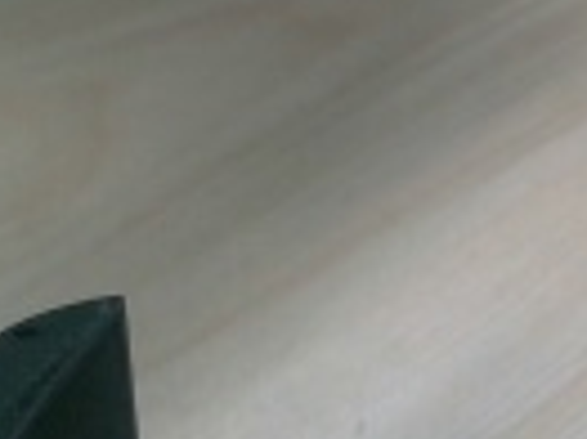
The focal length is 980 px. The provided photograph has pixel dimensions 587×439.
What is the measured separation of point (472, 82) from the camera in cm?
21.6

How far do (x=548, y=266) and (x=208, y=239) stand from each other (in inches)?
2.59

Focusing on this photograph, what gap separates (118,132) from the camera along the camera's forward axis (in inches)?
7.99

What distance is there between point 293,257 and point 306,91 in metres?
0.043

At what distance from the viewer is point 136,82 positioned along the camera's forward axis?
0.695 ft

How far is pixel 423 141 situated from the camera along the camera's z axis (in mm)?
205

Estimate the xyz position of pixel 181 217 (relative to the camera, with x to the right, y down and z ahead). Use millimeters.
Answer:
(-21, 0, 190)

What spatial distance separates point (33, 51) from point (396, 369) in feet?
0.346

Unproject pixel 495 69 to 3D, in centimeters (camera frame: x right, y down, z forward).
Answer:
(4.6, -3.4, 21.9)

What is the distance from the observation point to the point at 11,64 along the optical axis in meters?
0.213

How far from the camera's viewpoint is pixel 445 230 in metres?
0.190

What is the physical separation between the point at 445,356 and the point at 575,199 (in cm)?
4.8

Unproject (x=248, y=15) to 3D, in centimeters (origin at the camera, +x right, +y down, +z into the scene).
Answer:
(-0.9, -4.6, 22.6)

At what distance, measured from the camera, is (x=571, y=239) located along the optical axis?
0.624ft

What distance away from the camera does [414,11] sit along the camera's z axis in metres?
0.229

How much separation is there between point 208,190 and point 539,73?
0.264ft

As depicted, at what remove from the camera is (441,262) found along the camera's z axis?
0.610 ft
